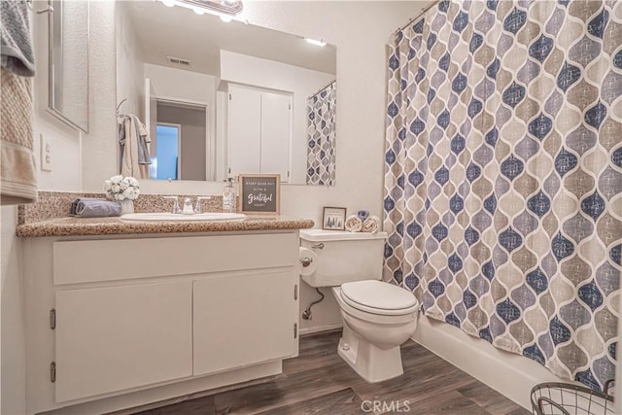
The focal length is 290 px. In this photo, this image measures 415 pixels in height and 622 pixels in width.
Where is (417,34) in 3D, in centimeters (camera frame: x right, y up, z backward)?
(69, 113, -186)

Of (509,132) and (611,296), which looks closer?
(611,296)

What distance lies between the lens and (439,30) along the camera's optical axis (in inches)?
66.2

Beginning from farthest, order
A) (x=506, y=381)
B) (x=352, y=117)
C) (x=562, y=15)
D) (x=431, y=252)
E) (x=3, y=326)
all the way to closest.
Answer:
(x=352, y=117) > (x=431, y=252) > (x=506, y=381) > (x=562, y=15) > (x=3, y=326)

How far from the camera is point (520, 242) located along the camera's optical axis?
127 centimetres

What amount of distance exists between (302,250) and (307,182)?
1.76 ft

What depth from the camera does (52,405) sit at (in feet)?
3.34

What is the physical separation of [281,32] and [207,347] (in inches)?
71.7

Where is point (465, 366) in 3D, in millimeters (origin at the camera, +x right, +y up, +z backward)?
(842, -872, -1560)

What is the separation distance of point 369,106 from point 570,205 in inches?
53.0

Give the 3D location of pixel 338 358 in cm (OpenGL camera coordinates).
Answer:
(16, -89, -169)

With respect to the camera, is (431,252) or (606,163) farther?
(431,252)

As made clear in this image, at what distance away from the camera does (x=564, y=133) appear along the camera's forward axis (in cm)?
111

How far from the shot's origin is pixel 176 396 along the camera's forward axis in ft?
4.16

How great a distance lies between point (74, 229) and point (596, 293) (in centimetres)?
185

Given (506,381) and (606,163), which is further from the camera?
(506,381)

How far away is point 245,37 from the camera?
1.73 m

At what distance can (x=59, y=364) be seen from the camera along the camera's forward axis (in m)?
1.00

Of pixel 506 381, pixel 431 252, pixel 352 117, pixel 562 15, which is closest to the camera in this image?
pixel 562 15

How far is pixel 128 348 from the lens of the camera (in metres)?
1.08

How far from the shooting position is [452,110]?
1.60 metres

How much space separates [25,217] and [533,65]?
2.05 metres

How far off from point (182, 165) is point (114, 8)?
859mm
